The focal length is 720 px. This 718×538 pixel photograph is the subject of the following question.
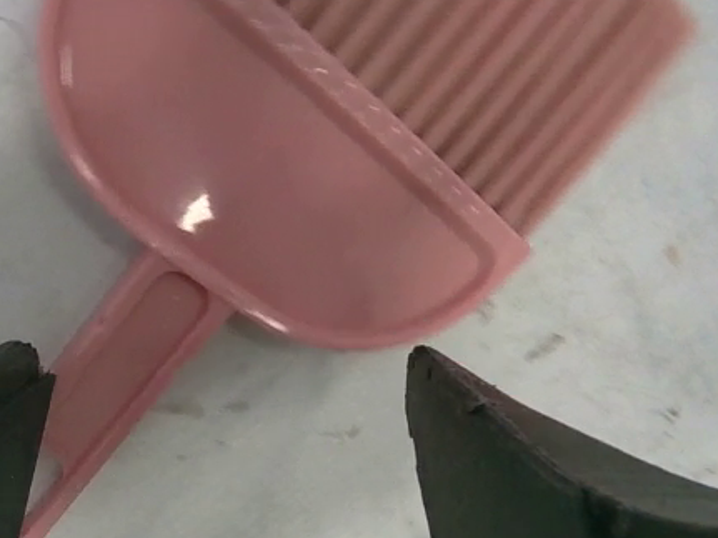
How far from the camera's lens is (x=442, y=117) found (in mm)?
161

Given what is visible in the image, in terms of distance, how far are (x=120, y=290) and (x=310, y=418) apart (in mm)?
59

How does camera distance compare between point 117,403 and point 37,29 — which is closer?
point 37,29

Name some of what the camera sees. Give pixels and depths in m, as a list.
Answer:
- brush (294,150): 0.155 m

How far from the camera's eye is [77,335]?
0.150m

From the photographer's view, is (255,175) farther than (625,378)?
No

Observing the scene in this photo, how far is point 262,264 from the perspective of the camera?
15.9 cm

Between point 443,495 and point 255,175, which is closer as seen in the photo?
point 443,495

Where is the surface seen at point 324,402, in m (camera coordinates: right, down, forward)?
(-0.009, 0.033, 0.180)

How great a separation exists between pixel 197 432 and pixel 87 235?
0.055 m

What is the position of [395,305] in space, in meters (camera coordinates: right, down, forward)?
(0.008, 0.009, 0.175)

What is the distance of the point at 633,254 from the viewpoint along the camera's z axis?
201 millimetres

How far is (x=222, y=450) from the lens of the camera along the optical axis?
0.568 feet

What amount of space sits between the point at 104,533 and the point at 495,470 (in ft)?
0.373

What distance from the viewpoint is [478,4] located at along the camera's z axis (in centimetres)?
15.6

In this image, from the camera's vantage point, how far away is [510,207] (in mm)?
175

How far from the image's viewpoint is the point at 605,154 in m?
0.187

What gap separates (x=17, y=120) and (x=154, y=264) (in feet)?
0.131
